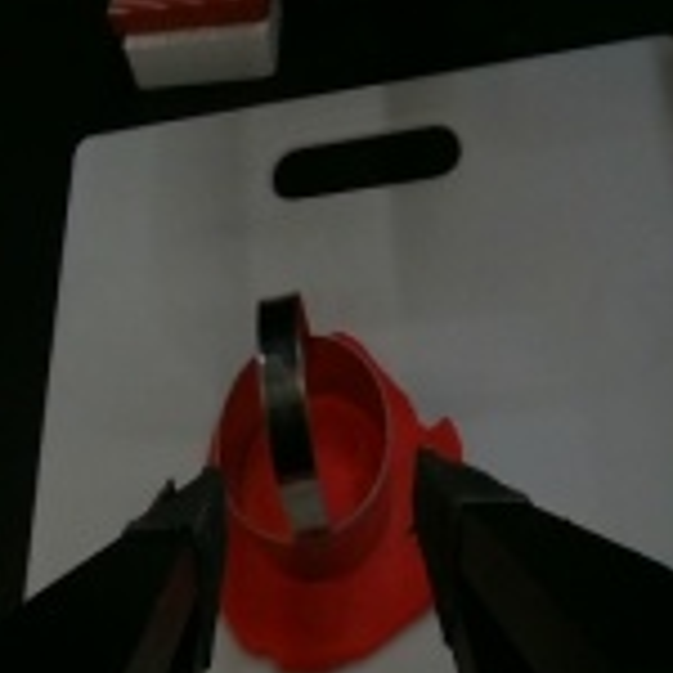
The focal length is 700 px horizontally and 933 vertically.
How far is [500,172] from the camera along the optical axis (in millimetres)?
344

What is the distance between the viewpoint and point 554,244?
0.319m

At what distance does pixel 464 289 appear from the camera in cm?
31.5

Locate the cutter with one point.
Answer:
(307, 441)

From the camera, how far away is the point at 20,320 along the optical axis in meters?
0.356

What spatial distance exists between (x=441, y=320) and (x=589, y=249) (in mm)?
68

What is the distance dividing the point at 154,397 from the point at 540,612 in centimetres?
25.3

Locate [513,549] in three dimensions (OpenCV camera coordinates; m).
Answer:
(0.025, 0.023, 0.099)

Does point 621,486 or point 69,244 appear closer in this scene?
point 621,486

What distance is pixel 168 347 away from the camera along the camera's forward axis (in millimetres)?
329

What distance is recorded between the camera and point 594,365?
28.8 centimetres

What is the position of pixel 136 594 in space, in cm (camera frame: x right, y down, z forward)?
(-2.6, 2.6, 9.0)

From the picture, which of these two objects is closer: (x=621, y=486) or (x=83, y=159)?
(x=621, y=486)

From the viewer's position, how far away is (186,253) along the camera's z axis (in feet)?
1.164

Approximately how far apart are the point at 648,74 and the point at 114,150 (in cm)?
28.0

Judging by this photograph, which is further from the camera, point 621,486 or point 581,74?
point 581,74

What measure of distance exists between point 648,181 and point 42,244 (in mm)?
305

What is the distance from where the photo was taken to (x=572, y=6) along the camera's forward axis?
0.390 metres
